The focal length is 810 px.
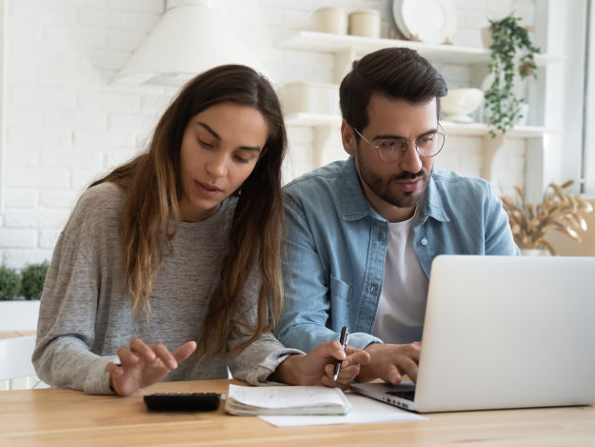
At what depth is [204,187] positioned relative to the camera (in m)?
1.49

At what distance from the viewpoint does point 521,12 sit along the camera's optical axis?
3.84 m

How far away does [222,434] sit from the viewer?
988 mm

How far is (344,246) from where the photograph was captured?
178cm

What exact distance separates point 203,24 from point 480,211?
1.47 metres

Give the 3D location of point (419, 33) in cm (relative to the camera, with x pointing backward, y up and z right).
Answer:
(-351, 82, 53)

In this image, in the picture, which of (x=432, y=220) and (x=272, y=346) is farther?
(x=432, y=220)

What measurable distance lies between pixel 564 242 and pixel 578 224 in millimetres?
325

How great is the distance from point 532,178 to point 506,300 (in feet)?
9.21

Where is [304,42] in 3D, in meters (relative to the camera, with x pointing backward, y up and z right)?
(-3.35, 0.75, 0.03)

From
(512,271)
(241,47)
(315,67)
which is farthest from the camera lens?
(315,67)

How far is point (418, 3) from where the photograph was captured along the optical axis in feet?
11.6

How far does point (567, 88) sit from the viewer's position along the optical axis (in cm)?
386

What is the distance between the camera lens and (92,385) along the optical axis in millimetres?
1220

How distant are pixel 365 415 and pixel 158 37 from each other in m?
2.11

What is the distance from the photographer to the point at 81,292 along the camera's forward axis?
139 centimetres

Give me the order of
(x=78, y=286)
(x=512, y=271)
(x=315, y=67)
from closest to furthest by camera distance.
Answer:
1. (x=512, y=271)
2. (x=78, y=286)
3. (x=315, y=67)

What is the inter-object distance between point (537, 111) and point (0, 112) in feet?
7.80

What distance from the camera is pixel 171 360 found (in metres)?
1.15

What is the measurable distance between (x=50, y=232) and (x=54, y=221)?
4 cm

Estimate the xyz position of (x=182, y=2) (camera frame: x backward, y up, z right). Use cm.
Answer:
(-304, 82, -43)

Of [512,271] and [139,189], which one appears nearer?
[512,271]

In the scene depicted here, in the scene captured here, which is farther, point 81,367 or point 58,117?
point 58,117
